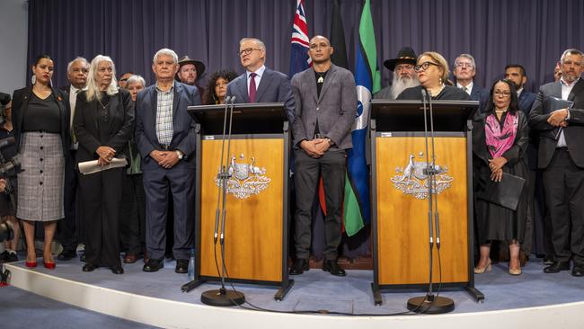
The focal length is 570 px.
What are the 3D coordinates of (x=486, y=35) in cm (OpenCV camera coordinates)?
(184, -122, 537)

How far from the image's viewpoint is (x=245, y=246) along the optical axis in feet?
11.7

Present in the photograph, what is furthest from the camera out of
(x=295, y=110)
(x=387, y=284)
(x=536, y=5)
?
(x=536, y=5)

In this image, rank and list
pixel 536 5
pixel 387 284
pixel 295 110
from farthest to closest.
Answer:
1. pixel 536 5
2. pixel 295 110
3. pixel 387 284

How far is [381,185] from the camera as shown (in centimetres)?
344

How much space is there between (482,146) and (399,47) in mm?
1515

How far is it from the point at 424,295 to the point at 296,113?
160 cm

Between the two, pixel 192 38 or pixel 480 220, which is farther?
pixel 192 38

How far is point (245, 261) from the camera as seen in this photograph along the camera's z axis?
11.7ft

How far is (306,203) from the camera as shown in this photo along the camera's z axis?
4.11 metres

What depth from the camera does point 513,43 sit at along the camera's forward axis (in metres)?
5.30

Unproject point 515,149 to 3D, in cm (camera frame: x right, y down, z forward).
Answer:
(169, -11, 431)

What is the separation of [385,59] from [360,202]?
1494mm

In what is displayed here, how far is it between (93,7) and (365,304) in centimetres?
474

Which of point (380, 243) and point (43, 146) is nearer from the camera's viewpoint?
point (380, 243)

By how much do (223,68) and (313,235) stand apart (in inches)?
77.3

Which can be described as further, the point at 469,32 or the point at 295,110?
the point at 469,32

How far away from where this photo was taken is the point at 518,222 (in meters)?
4.32

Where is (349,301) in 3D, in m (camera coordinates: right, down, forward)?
(0.34, 0.81, 3.38)

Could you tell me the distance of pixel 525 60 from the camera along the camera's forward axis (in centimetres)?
531

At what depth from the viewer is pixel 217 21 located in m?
5.82

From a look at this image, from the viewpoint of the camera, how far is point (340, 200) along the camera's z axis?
4207 mm

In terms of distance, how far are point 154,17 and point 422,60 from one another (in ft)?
11.1
